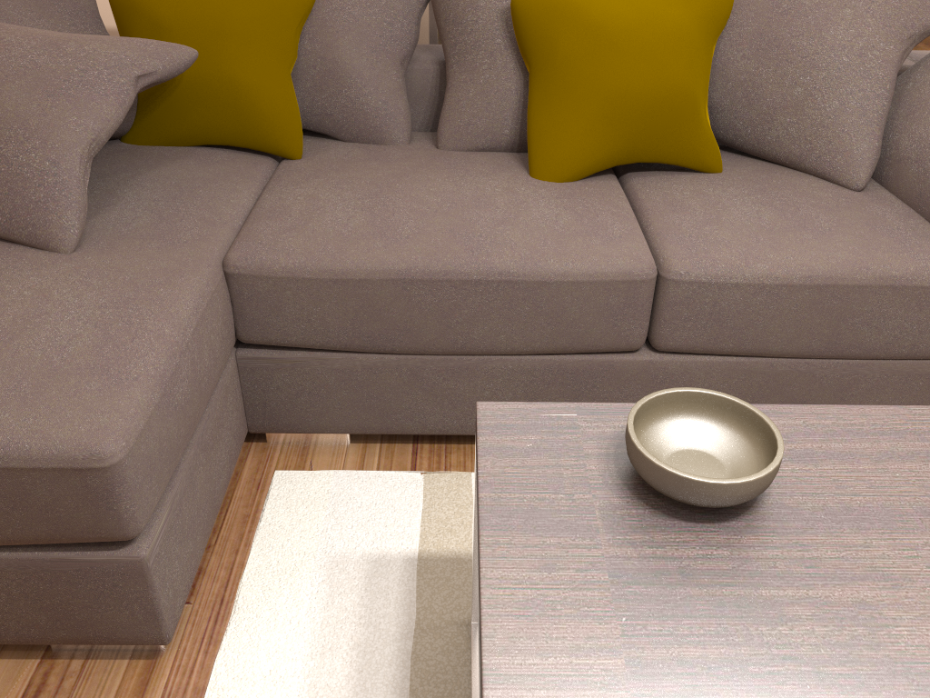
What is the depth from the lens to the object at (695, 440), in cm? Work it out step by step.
Edge pixels: (626, 447), (783, 447)
Actual size parallel to the image plane ≈ 23.0 cm
Size in the image = 783 - 626 = 157 px
Focal length ≈ 810 px
Distance = focal length · actual size / size in the image = 810 · 23.0 / 157 = 118.7 cm
